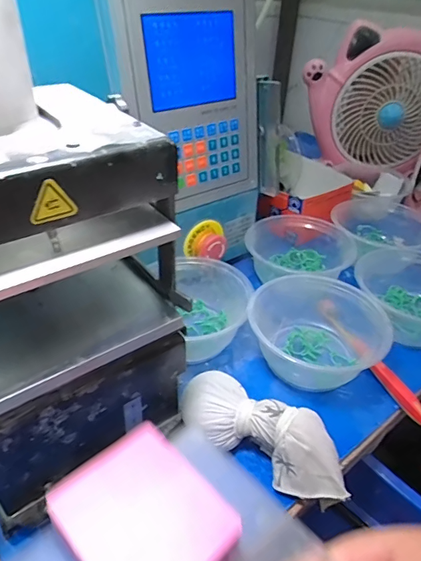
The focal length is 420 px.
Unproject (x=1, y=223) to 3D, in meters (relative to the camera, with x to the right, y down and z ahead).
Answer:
(-0.092, -0.025, 0.185)

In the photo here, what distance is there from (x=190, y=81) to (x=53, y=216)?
0.927ft

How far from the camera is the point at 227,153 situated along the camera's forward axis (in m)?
0.479

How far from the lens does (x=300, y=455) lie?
12.87 inches

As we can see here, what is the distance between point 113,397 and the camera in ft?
0.985

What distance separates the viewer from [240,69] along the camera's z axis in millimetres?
447

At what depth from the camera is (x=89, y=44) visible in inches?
12.91

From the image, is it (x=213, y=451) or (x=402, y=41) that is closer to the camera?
(x=213, y=451)

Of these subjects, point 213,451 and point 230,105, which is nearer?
point 213,451

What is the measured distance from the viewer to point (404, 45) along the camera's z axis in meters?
0.711

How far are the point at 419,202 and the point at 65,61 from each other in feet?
1.858

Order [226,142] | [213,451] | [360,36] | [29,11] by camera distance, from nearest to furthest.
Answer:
[213,451] → [29,11] → [226,142] → [360,36]

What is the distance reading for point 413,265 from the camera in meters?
0.516

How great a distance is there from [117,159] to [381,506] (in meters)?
0.444

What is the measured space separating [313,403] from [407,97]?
0.536 meters

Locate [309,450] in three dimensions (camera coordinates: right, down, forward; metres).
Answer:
(0.077, 0.132, 0.326)

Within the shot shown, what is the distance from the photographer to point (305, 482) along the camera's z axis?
32.8 centimetres

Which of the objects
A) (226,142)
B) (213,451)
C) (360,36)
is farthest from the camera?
(360,36)

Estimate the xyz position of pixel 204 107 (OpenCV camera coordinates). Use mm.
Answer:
(-6, -182, 441)

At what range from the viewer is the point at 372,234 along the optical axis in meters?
0.627

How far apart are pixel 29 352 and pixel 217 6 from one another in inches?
14.53

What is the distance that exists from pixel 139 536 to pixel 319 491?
0.568ft

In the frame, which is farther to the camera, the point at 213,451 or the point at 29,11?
the point at 29,11
